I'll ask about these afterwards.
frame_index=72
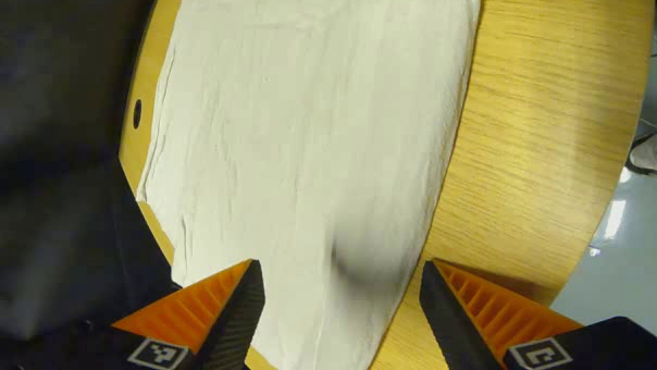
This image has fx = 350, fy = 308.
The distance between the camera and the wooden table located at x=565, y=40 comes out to 0.09 metres.
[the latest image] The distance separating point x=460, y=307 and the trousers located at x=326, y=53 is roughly 0.16 metres.
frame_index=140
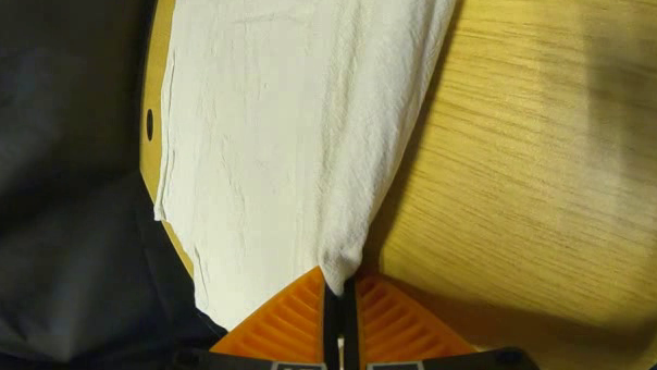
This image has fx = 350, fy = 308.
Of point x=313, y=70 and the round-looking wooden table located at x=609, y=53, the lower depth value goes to the round-looking wooden table located at x=609, y=53.
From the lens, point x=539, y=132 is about 0.08 metres away.
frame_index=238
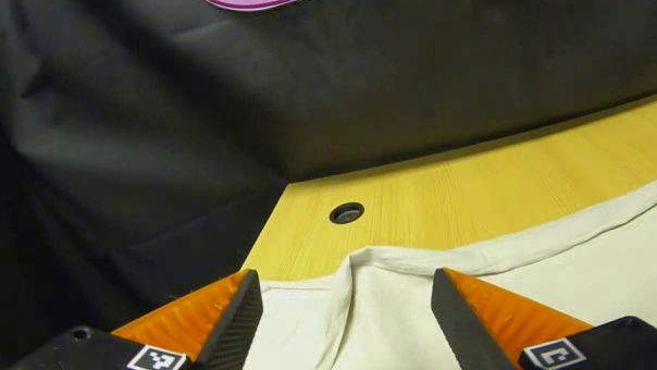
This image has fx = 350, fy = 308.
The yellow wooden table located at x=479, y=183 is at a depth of 0.45 metres.
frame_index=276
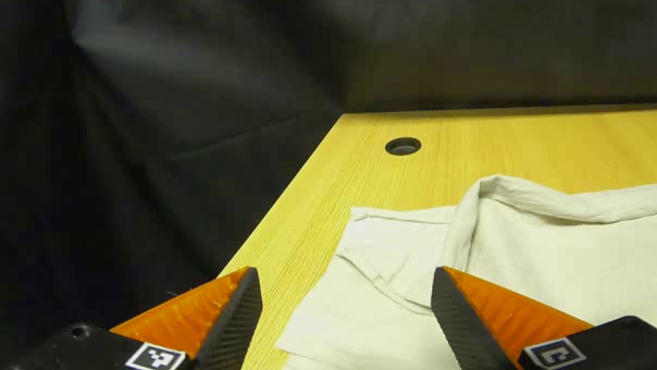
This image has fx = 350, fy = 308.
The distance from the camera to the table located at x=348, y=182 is 0.42 metres.
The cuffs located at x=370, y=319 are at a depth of 0.23 metres.
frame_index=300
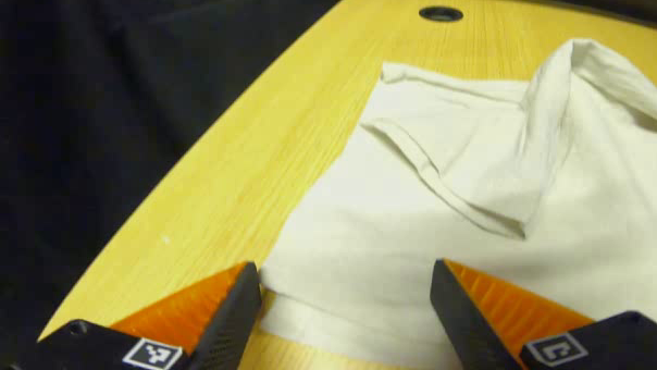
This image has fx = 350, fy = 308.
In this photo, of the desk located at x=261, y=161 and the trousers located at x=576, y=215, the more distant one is the desk.
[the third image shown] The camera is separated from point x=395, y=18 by 0.38 metres.
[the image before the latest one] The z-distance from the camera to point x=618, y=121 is 0.40 metres.
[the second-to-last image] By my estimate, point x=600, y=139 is 0.37 metres from the camera.
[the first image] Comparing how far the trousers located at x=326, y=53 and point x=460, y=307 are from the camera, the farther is the trousers located at x=326, y=53.
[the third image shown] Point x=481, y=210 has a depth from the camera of 0.39 metres.
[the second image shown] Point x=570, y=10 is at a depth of 0.06 metres.
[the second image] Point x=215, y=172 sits 0.25 metres from the camera.
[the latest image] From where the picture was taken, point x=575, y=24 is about 0.31 metres away.
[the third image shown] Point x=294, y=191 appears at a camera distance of 0.60 metres.
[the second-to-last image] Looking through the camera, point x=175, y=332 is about 0.09 metres away.
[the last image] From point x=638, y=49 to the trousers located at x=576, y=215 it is 0.33 metres.
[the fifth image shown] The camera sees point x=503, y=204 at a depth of 0.15 metres.
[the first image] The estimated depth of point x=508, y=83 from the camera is 0.11 metres.
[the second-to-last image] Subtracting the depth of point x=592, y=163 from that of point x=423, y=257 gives -0.06 metres.
